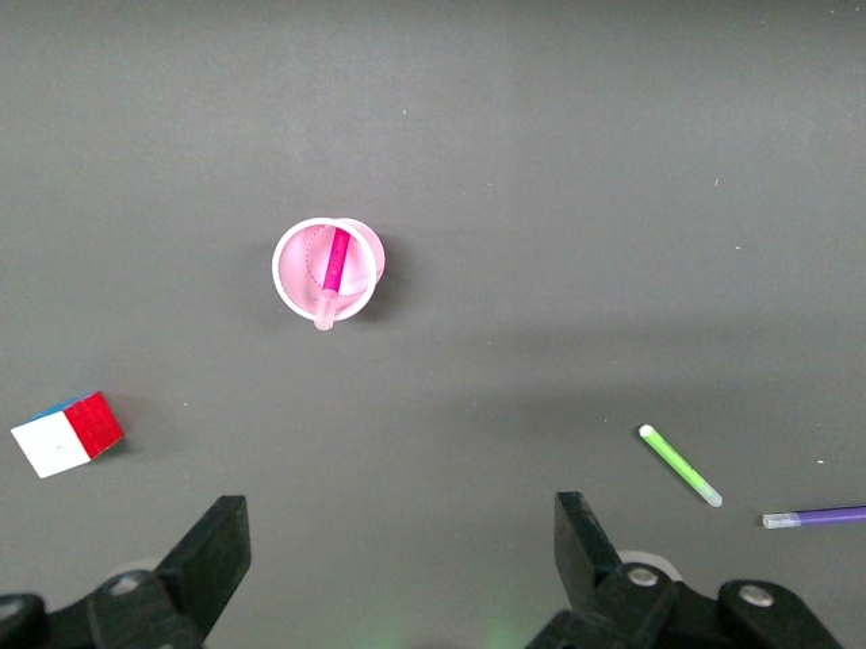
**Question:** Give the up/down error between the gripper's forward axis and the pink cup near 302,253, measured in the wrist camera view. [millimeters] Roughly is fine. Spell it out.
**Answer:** One hundred seven millimetres up

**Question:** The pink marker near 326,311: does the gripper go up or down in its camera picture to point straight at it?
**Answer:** Up

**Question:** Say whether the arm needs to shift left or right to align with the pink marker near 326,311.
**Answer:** Left

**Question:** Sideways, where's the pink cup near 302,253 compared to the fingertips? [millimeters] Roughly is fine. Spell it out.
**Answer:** One hundred twenty-four millimetres to the left

